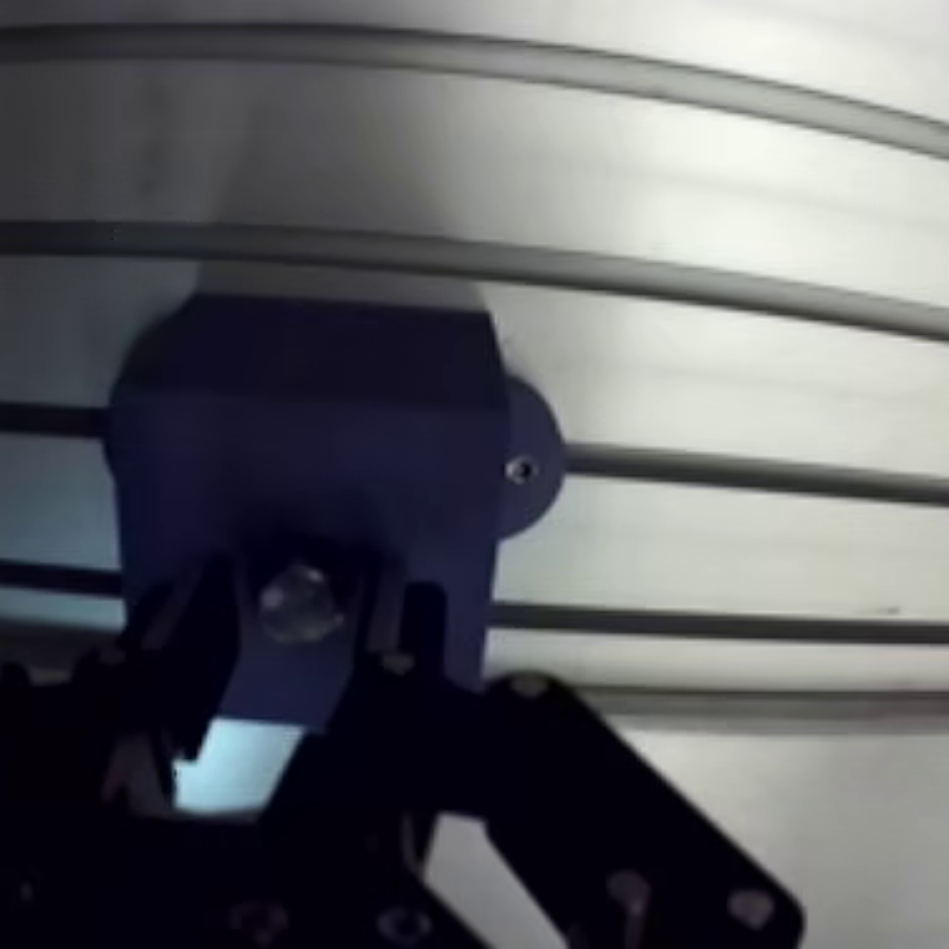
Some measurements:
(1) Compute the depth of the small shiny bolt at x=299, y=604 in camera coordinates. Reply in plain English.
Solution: Somewhere near 6.8 in.
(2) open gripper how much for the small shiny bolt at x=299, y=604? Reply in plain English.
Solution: It measures about 0.6 in.
